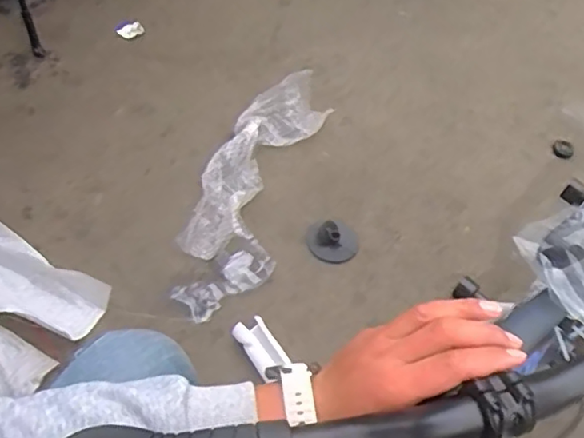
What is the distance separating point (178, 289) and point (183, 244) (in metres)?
0.093

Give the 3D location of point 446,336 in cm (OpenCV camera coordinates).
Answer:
(11.0, 8.4, 41.9)

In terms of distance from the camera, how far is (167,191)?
1.186 metres

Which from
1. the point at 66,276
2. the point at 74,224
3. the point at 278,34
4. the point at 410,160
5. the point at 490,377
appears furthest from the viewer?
the point at 278,34

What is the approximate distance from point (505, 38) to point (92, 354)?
1.492 meters

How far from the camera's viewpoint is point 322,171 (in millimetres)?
1286

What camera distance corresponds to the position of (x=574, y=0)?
1744 millimetres

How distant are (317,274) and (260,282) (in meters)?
0.119

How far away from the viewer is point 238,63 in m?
1.508

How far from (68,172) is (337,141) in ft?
1.960

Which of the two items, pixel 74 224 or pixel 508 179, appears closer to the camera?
pixel 74 224

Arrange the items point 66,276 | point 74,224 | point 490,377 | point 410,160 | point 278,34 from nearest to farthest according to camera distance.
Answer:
1. point 490,377
2. point 66,276
3. point 74,224
4. point 410,160
5. point 278,34

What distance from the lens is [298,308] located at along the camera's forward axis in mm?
1098

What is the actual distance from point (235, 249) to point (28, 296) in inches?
14.94

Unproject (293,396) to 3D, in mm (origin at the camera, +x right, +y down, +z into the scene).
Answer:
(1, 138, 455)

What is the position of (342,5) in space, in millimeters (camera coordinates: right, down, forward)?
(140, -596, 1640)

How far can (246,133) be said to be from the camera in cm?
124.4

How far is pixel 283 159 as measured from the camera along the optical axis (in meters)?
1.290

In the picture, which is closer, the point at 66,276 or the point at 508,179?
the point at 66,276

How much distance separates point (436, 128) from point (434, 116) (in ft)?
0.140

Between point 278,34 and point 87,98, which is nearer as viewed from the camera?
point 87,98

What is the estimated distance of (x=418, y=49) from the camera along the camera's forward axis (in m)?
1.612

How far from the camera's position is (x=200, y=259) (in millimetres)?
1134
